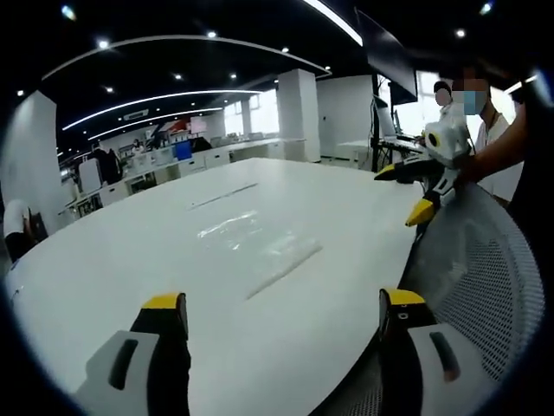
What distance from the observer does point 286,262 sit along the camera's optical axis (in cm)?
30.2

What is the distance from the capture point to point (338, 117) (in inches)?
166.68

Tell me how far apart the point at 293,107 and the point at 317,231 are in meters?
4.467

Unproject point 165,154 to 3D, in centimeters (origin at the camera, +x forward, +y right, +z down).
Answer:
(221.6, -171.7, -81.5)

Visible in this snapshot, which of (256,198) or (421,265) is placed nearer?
(421,265)

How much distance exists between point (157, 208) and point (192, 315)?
0.559m

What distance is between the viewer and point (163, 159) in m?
2.205

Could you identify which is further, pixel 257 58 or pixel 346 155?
pixel 346 155

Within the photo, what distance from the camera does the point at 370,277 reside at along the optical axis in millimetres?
246

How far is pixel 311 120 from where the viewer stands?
13.582 feet

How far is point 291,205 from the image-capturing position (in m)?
0.519

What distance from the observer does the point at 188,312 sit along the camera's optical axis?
0.205 metres

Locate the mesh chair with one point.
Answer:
(485, 269)

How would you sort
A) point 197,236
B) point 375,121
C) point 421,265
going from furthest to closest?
1. point 375,121
2. point 197,236
3. point 421,265

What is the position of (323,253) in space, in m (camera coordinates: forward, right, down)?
(0.314, 0.071, 0.075)

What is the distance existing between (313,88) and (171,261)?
4.973 m

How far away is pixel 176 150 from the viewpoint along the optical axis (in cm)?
227.6

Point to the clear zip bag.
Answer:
[255,246]

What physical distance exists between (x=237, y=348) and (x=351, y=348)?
0.417ft
